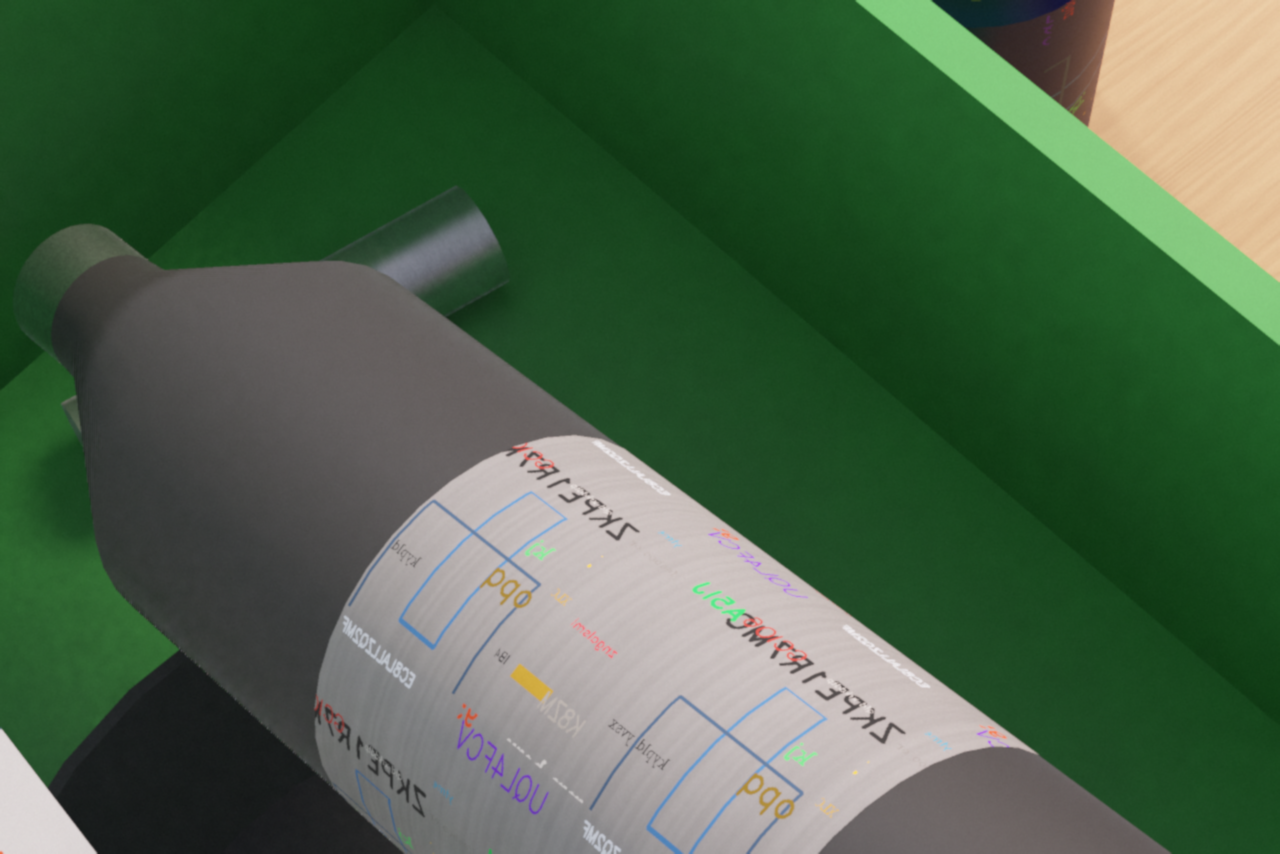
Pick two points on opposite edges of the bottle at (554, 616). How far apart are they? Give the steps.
Physical size ≈ 8.6 cm
Opposite edges: (390, 839), (658, 475)
Size in the image = √((658 - 390)² + (839 - 475)²) = 452 px
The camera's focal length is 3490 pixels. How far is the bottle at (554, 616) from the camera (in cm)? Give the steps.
Distance = focal length · physical size / size in the image = 3490 · 8.6 / 452 = 66.4 cm
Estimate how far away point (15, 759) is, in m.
0.68
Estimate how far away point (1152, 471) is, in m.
0.77
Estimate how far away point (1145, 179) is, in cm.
69.0
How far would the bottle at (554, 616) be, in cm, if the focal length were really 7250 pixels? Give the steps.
Distance = focal length · physical size / size in the image = 7250 · 8.6 / 452 = 137.9 cm
